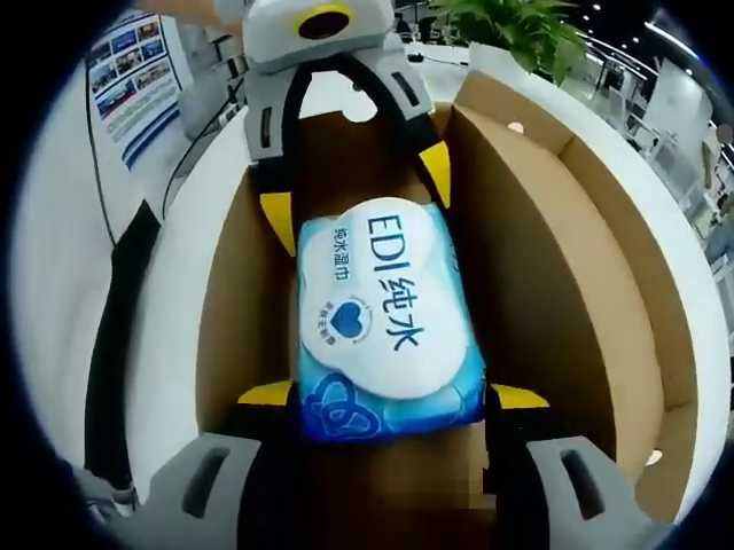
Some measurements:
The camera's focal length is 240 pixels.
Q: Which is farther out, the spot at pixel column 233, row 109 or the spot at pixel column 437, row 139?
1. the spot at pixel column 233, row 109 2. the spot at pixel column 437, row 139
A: 1. the spot at pixel column 233, row 109
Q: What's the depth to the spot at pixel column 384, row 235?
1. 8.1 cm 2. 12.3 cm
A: 2. 12.3 cm
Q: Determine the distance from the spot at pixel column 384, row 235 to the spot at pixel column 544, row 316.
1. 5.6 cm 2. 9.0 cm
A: 2. 9.0 cm
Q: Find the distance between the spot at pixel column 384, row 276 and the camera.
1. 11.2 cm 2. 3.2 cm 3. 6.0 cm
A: 1. 11.2 cm
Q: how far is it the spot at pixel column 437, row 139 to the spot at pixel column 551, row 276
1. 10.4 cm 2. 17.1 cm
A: 1. 10.4 cm
